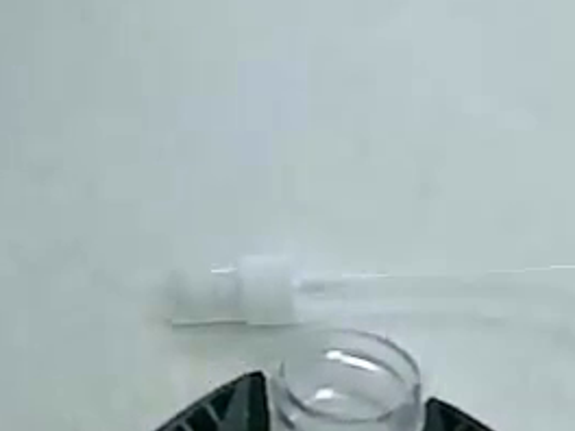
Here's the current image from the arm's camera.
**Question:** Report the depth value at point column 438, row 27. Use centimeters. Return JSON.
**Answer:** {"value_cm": 40}

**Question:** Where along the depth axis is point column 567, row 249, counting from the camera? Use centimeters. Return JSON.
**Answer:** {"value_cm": 33}

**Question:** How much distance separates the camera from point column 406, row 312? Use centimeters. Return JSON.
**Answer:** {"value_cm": 33}

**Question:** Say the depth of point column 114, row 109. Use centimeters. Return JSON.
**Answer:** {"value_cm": 41}

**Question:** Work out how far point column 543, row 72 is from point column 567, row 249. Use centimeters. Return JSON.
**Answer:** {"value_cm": 8}

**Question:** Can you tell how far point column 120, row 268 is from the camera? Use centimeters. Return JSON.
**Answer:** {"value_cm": 36}

